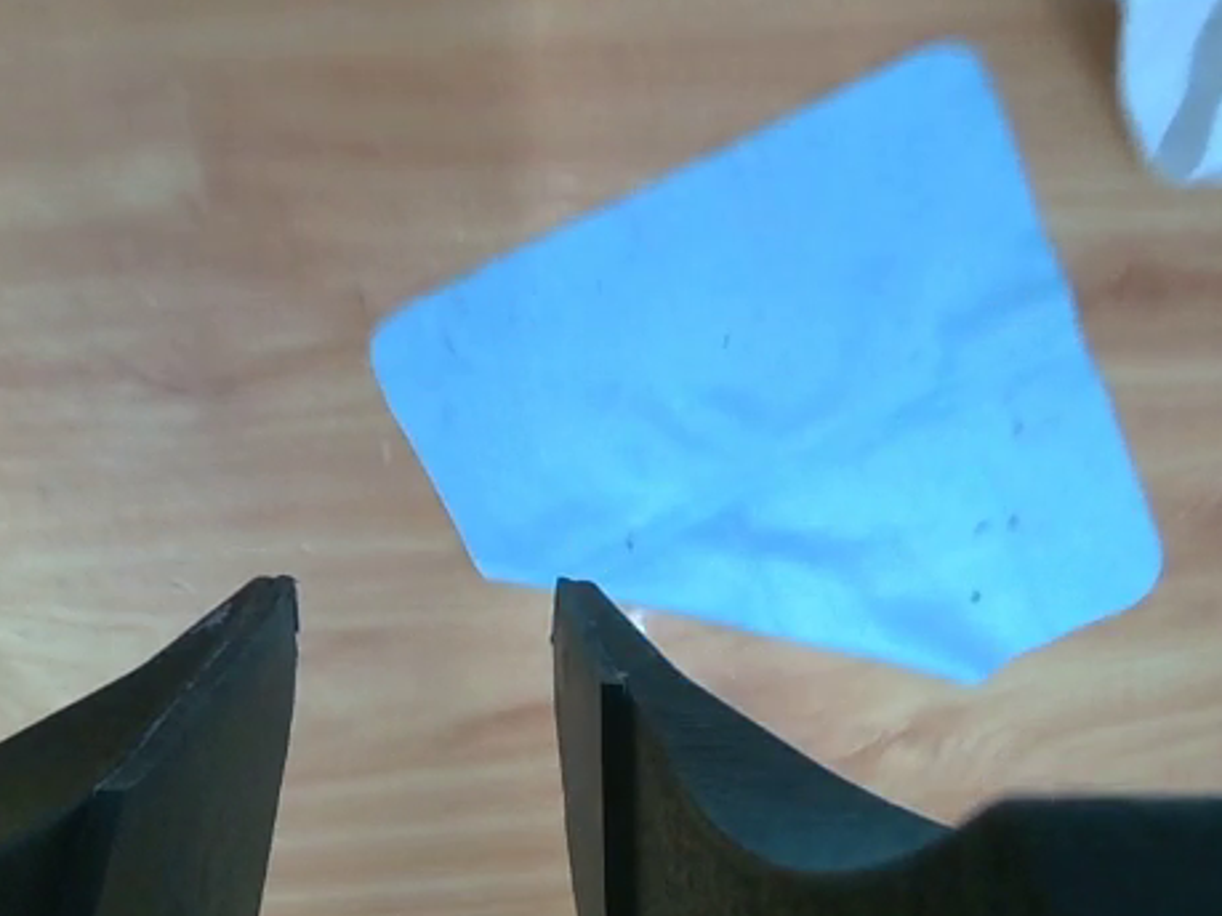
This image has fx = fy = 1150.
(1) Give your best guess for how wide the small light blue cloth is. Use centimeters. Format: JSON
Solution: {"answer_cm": 13.7}
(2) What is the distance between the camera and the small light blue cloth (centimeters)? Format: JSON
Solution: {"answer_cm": 25.1}
